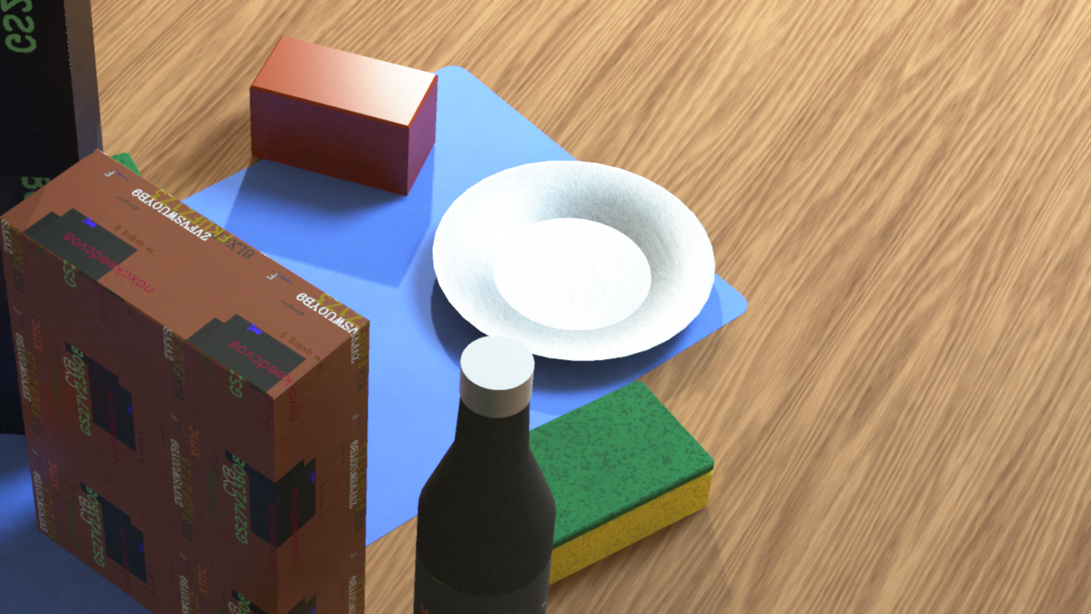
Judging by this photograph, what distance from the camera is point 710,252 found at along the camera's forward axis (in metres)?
1.380

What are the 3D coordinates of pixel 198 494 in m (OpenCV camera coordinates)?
(-0.153, 0.083, 1.108)

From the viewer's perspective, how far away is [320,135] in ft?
4.610

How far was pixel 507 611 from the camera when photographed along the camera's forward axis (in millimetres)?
1094

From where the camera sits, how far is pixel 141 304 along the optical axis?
1053 mm

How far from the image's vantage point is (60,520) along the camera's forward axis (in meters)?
1.214

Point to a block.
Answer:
(343, 115)

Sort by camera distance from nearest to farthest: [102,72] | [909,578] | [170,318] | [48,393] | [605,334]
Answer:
[170,318]
[48,393]
[909,578]
[605,334]
[102,72]

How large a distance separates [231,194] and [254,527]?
1.185 ft

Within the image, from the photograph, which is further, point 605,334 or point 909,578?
point 605,334

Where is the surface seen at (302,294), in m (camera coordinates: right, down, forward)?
(-0.103, -0.005, 1.063)

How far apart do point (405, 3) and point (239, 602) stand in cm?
51.3

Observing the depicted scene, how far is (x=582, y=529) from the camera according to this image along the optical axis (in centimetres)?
121.6

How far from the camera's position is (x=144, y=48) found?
4.905ft

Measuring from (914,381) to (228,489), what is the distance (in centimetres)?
42.5

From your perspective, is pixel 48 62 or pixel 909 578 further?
pixel 909 578

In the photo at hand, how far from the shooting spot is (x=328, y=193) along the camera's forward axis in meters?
1.418

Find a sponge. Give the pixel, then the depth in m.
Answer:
[617,475], 1.240 m

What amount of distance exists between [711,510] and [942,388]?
0.157 metres
